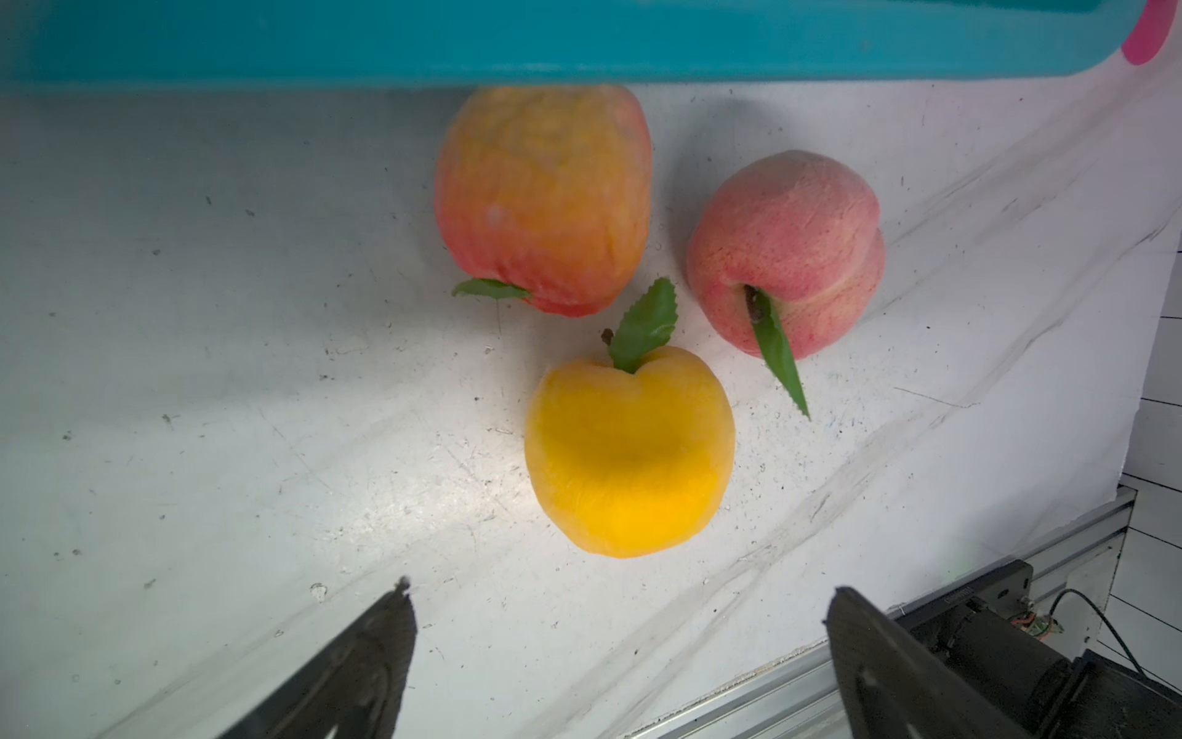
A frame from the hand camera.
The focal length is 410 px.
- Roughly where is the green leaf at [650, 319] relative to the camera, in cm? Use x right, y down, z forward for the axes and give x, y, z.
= [1.5, -1.6, 14.3]
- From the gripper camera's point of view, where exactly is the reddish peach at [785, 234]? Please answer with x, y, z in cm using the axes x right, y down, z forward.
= [5.8, -4.1, 13.5]
